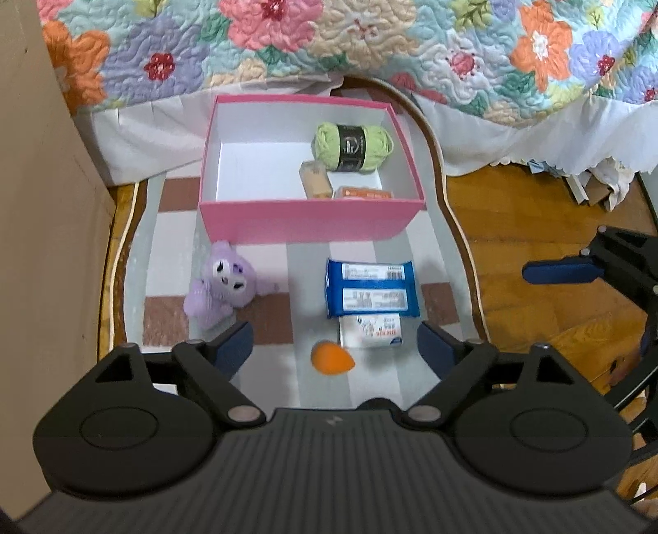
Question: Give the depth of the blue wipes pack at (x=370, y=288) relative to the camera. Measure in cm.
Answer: About 41 cm.

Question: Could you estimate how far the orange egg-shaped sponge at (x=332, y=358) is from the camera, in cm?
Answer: About 34 cm.

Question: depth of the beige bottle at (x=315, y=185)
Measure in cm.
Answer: About 45 cm.

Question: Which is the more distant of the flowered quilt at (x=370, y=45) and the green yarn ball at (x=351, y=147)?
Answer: The green yarn ball.

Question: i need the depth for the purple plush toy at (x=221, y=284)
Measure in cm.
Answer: About 35 cm.

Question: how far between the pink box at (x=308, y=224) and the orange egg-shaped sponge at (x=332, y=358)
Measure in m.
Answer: About 0.17 m.

